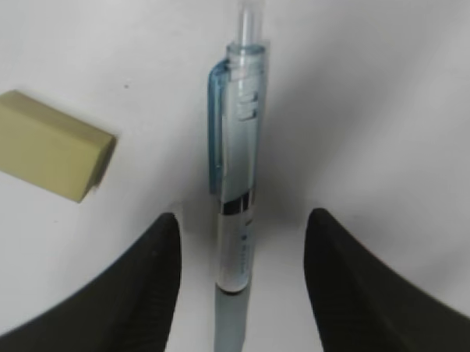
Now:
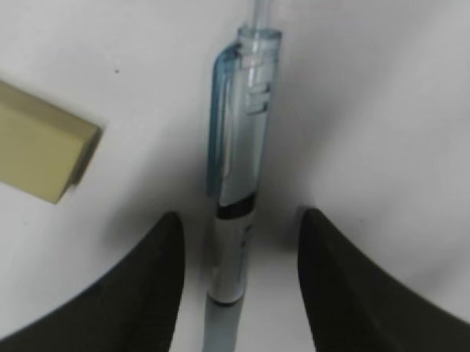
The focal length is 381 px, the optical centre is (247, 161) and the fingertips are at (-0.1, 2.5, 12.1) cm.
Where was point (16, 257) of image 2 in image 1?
[49, 249]
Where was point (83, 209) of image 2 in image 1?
[105, 207]
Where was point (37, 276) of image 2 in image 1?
[67, 265]
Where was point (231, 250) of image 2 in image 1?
[233, 243]
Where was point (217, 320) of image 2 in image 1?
[225, 307]
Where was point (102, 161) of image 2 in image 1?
[119, 165]
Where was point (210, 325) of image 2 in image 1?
[219, 312]
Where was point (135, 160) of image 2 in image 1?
[147, 164]
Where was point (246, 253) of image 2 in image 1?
[252, 245]
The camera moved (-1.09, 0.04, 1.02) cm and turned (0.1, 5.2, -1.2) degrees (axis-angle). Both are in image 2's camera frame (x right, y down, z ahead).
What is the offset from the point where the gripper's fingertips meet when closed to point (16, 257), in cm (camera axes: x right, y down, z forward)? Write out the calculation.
Match in image 1: (49, 249)
Lens distortion: small
Corrected for the turn = (49, 249) rotated by (-0.1, -5.2, 1.2) degrees = (1, 250)
Parallax in x = 1 - 16 = -15 px
Pixels from centre = 1 - 247 = -246 px
Depth = (focal length * move right - pixels from centre * move ahead) / parallax = (381 * (-1.09) - (-246) * 1.02) / (-15) = (-415.29 - (-250.92)) / (-15) = -164.37 / (-15) = 11.0 cm
Right of the camera = (x - centre x) * depth / focal length = (16 - 247) * 11.0 / 381 = -6.7 cm
Down from the camera = (y - centre y) * depth / focal length = (257 - 161) * 11.0 / 381 = 2.8 cm
Offset = (right, down, depth) - fingertips = (-6.7, 2.8, 11.0) - (-0.1, 2.5, 12.1) = (-6.6, 0.3, -1.1) cm
Is that point where the fingertips would close? no
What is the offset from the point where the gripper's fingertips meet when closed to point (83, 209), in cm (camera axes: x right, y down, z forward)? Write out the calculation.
Match in image 1: (105, 207)
Lens distortion: small
Corrected for the turn = (105, 207) rotated by (-0.1, -5.2, 1.2) degrees = (63, 206)
Parallax in x = 63 - 83 = -20 px
Pixels from centre = 63 - 247 = -184 px
Depth = (focal length * move right - pixels from centre * move ahead) / parallax = (381 * (-1.09) - (-184) * 1.02) / (-20) = (-415.29 - (-187.68)) / (-20) = -227.61 / (-20) = 11.4 cm
Right of the camera = (x - centre x) * depth / focal length = (83 - 247) * 11.4 / 381 = -4.9 cm
Down from the camera = (y - centre y) * depth / focal length = (209 - 161) * 11.4 / 381 = 1.4 cm
Offset = (right, down, depth) - fingertips = (-4.9, 1.4, 11.4) - (-0.1, 2.5, 12.1) = (-4.8, -1.1, -0.7) cm
Is that point where the fingertips would close? maybe
